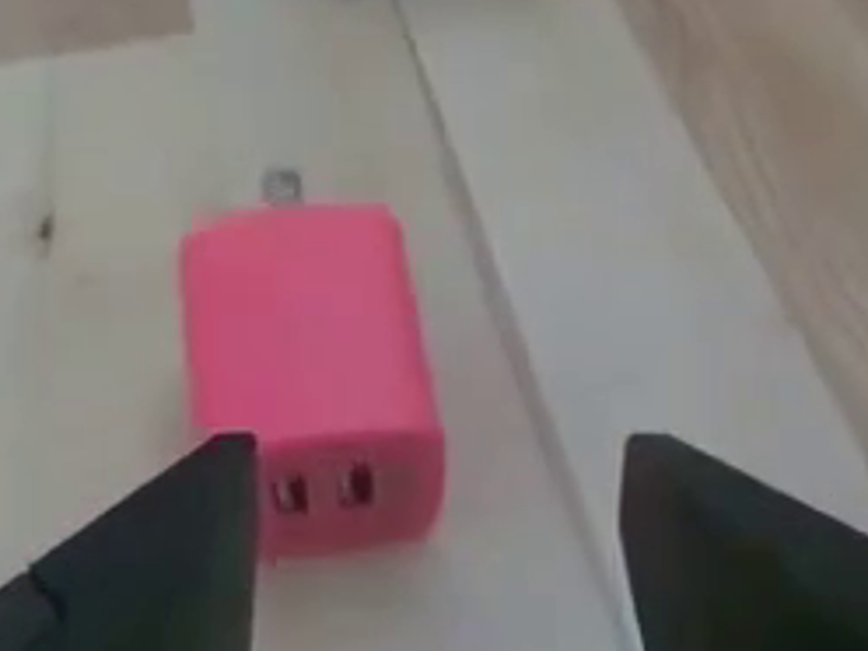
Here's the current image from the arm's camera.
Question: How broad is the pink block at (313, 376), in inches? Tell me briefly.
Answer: For the pink block at (313, 376), the width is 1.3 inches.

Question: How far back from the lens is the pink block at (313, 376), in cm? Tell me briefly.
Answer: The range from the camera to the pink block at (313, 376) is 14.5 centimetres.

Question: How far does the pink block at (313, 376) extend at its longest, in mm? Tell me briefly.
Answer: At full length, the pink block at (313, 376) measures close to 50 millimetres.

